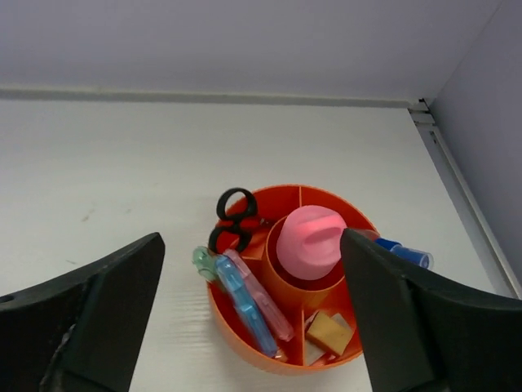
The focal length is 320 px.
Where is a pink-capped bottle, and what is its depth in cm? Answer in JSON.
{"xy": [310, 240], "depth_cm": 19.3}
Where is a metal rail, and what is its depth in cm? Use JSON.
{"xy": [470, 208], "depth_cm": 43.6}
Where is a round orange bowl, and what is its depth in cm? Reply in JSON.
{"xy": [254, 349], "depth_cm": 20.9}
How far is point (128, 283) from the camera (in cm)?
11.2
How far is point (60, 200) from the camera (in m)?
0.358
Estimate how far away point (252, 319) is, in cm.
21.9
